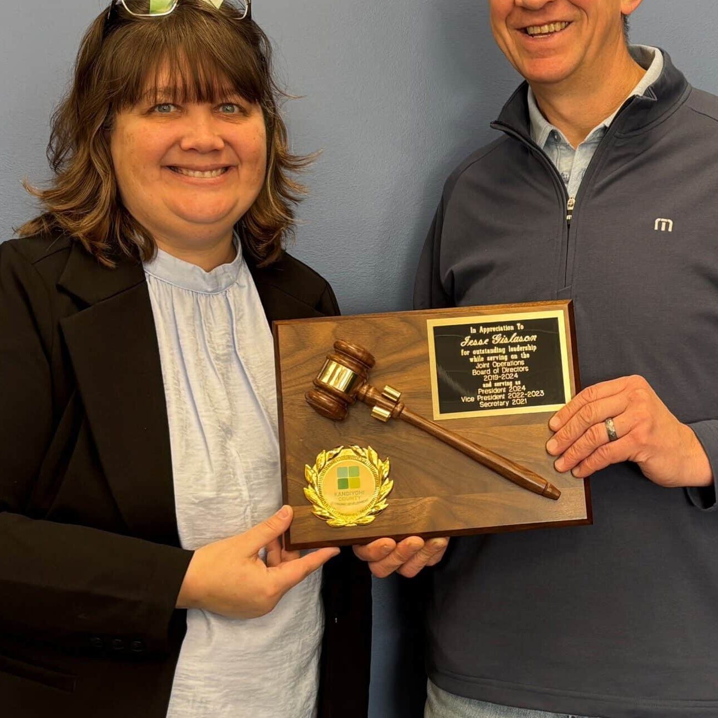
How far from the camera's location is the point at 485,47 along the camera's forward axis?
1778 millimetres

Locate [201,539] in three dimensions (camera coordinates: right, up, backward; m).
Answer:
(-0.19, -0.22, -1.29)

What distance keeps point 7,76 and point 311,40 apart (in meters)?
0.48

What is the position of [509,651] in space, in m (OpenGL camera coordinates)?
(0.21, -0.41, -1.43)

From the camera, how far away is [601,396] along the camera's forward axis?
1.25 metres

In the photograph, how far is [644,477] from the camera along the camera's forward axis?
1390mm

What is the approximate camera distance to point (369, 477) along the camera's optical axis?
126 cm

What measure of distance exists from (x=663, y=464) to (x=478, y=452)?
0.23m

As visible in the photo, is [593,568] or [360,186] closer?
[593,568]

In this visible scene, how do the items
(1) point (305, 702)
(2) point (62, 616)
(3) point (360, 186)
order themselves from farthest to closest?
(3) point (360, 186) → (1) point (305, 702) → (2) point (62, 616)

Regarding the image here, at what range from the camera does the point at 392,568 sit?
131cm

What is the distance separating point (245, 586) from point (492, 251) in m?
0.63

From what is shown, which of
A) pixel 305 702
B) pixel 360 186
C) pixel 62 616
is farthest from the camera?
pixel 360 186

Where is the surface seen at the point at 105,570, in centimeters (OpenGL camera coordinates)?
(-28, -24, -117)

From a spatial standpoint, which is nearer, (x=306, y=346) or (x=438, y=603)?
(x=306, y=346)

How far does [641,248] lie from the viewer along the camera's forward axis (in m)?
1.41

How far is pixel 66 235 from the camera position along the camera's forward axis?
4.43ft

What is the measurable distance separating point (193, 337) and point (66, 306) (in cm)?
16

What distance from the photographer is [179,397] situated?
1.31 m

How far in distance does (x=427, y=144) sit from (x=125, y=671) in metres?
1.00

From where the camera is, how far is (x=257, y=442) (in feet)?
4.41

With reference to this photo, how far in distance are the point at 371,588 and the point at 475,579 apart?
26 cm
